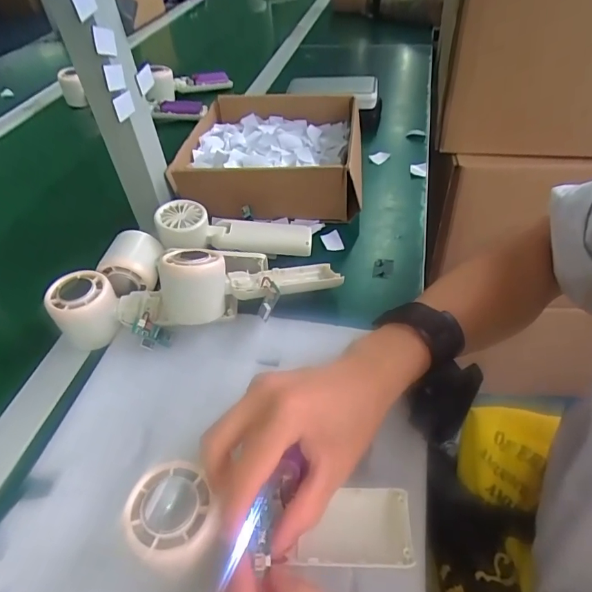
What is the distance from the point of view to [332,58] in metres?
0.986

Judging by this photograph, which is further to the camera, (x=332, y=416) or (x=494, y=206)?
(x=494, y=206)

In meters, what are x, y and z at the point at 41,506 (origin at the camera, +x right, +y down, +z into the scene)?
(-0.176, 0.146, 0.305)

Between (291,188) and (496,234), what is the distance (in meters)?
0.520

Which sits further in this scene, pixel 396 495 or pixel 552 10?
pixel 552 10

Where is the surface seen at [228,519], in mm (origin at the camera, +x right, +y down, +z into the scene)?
(-36, 121, 238)

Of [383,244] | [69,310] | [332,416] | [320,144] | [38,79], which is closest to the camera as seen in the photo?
[332,416]

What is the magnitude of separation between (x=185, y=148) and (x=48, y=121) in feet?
1.376

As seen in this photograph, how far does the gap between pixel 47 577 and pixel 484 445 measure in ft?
1.193

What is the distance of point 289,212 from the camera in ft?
1.684

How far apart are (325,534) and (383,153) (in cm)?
49.5

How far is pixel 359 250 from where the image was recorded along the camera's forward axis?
1.585 ft

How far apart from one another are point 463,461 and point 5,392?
2.437 ft

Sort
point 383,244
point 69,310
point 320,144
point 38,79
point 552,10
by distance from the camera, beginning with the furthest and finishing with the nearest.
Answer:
point 38,79
point 552,10
point 320,144
point 383,244
point 69,310

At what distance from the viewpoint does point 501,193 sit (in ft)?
2.534

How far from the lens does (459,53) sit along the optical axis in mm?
768

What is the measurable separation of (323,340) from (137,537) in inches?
8.36

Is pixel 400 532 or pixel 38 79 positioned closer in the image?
pixel 400 532

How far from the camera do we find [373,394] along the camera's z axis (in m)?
0.270

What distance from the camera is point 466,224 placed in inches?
33.03

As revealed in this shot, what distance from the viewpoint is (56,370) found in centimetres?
39.9

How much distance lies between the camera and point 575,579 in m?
0.255

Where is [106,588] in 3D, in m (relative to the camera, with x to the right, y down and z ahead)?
(-0.118, 0.183, 0.276)
